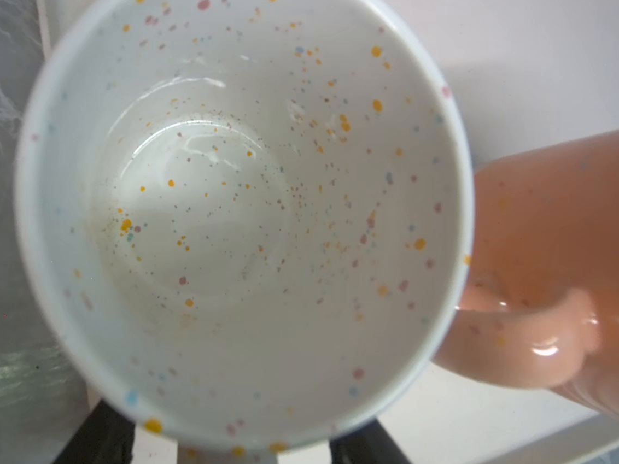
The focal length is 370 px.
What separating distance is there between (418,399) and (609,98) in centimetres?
20.6

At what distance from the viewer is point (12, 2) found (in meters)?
0.12

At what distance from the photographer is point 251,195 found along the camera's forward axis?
0.16 m

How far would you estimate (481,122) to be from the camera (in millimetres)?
218

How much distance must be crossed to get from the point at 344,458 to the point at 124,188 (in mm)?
111

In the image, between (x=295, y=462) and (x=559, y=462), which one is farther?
(x=559, y=462)

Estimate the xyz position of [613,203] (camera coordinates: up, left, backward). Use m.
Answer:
(0.008, -0.079, -0.118)

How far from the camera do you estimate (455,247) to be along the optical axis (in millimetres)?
85

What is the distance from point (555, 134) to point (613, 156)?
0.13 metres

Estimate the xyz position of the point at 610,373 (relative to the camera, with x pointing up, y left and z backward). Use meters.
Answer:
(-0.034, -0.077, -0.122)

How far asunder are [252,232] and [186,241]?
0.03 meters

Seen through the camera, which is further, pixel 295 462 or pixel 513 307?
pixel 295 462

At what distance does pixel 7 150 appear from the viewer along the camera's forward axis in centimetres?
12.3

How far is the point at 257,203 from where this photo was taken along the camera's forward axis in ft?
0.52

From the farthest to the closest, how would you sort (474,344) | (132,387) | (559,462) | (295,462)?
(559,462) → (295,462) → (474,344) → (132,387)

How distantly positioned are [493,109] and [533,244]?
11.5 centimetres

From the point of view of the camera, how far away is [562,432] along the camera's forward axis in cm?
22.9

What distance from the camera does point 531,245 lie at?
0.438ft

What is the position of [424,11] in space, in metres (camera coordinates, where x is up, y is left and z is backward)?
(0.112, -0.060, -0.205)

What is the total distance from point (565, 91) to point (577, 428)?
0.557 ft

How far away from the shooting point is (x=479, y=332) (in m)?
0.11

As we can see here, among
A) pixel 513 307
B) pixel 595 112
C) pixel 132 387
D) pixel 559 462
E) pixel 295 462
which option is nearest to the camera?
pixel 132 387

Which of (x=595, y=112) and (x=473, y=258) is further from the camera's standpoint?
(x=595, y=112)
